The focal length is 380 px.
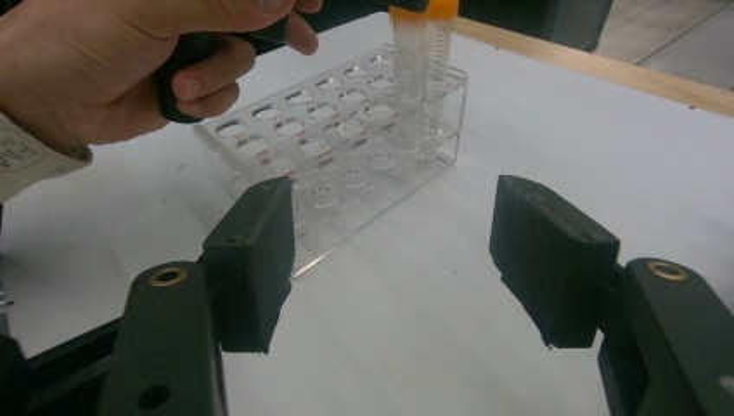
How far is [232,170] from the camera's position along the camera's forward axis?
0.657 ft

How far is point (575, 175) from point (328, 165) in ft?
0.62

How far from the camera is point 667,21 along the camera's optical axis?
2.21 meters

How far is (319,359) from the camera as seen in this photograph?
190 millimetres

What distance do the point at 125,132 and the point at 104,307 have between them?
0.346ft

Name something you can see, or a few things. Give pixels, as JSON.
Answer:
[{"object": "clear rack", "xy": [329, 163]}]

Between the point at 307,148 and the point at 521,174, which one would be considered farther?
the point at 521,174

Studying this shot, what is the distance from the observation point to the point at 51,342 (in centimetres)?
20.5

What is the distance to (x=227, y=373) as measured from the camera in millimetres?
187

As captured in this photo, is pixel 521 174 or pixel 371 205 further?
pixel 521 174

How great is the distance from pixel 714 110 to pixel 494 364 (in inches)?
14.23

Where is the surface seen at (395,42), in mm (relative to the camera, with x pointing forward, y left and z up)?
(212, -16, 93)

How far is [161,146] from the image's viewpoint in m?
0.33

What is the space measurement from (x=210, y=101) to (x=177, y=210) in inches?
4.44

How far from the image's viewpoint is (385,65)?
26.7 centimetres

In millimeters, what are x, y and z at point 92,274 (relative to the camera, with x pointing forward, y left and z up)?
(235, 173, -42)

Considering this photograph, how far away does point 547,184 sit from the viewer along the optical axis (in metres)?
0.27

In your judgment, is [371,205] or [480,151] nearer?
[371,205]
